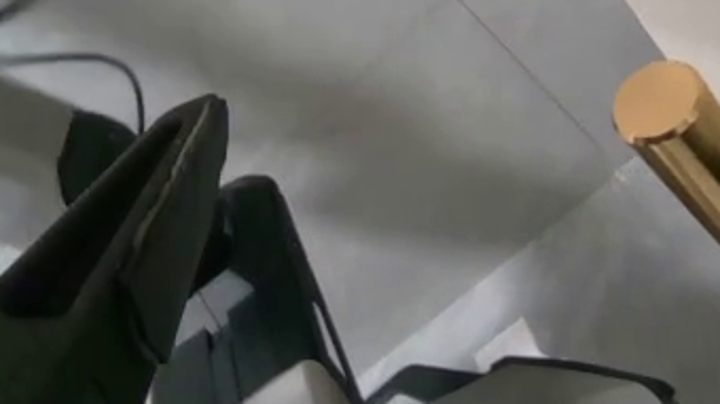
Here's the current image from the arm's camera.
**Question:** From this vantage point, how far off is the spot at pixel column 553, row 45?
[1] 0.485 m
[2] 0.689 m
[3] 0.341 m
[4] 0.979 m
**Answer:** [2]

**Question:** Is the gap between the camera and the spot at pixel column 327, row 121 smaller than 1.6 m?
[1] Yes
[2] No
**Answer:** [1]

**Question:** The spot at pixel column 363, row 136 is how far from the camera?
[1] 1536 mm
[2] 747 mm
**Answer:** [2]

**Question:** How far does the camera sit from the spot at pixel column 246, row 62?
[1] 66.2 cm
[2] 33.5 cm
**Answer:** [1]

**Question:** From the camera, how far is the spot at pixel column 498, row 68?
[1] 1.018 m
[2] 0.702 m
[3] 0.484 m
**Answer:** [2]

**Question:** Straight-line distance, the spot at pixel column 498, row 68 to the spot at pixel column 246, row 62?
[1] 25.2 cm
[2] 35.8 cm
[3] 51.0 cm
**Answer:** [1]

